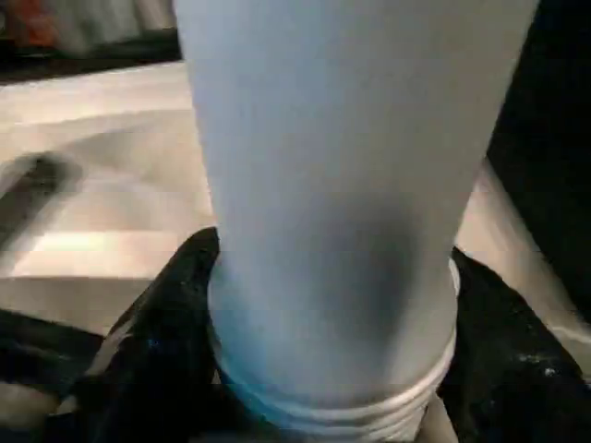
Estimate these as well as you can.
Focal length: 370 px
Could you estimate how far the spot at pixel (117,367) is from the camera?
Around 5.9 centimeters.
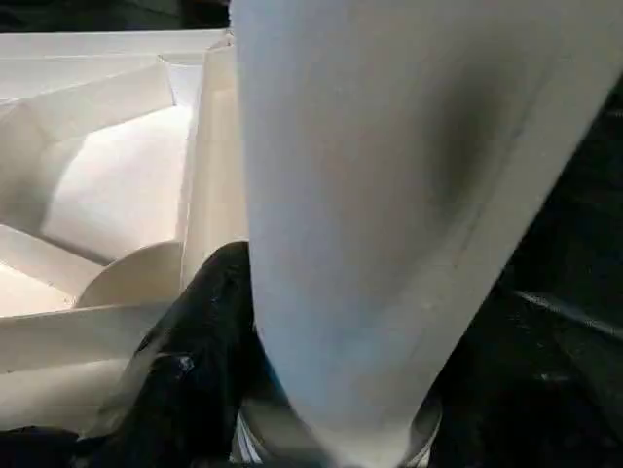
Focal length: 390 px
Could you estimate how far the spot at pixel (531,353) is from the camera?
Around 6.2 centimeters.
